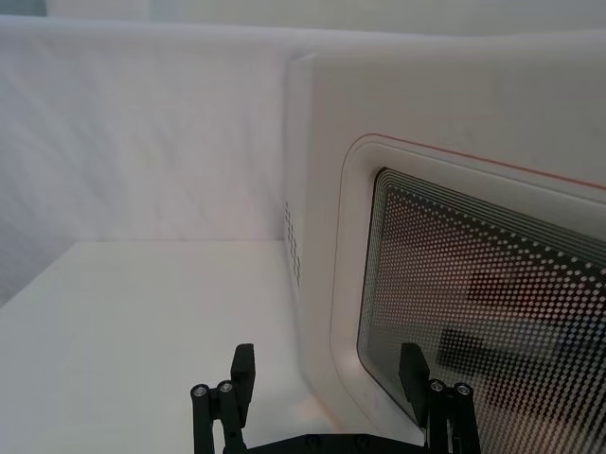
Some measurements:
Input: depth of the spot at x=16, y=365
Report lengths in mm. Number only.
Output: 320
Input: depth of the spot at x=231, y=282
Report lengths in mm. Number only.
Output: 461
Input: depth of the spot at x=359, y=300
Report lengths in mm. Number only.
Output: 236
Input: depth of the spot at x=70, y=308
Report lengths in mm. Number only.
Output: 398
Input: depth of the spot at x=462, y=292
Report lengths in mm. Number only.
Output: 159
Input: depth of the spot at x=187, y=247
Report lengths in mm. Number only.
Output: 543
